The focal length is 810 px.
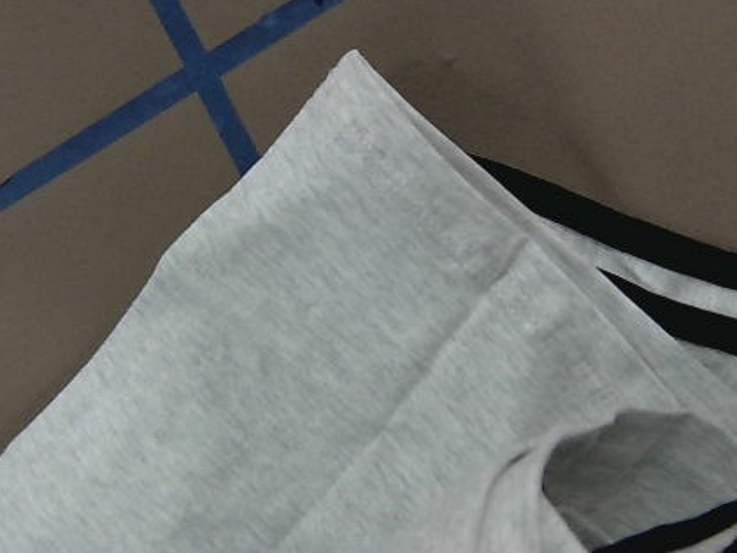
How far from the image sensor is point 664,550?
253mm

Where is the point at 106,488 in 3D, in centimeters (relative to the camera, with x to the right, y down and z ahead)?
(-9.3, 7.5, 28.9)

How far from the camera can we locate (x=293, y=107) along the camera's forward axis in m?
0.279

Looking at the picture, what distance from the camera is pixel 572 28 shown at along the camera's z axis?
0.258 meters

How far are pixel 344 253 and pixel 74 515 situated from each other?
13.8cm

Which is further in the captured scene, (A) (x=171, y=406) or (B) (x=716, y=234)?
(A) (x=171, y=406)

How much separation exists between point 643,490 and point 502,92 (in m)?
0.135

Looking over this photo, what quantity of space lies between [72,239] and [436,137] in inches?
5.78

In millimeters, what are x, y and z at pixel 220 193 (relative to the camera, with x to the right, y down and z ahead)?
(-53, -30, 288)

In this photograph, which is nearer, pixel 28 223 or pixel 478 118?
pixel 478 118

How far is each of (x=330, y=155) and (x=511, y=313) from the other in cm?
7.4

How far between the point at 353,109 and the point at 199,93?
0.069 m

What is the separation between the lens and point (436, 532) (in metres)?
0.229

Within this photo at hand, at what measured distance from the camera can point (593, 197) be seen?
0.263m

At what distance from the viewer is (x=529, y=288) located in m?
0.250

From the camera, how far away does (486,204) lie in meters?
0.245

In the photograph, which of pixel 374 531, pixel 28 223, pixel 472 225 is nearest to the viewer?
pixel 472 225

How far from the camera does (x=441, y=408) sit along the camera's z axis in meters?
0.262

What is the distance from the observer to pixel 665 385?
251mm

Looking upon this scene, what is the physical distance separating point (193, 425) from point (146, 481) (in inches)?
1.07

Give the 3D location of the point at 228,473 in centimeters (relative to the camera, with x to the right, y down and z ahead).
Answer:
(-4.8, 6.7, 28.1)

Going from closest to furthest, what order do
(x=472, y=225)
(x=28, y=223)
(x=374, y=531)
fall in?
1. (x=472, y=225)
2. (x=374, y=531)
3. (x=28, y=223)

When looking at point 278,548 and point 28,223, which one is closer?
point 278,548
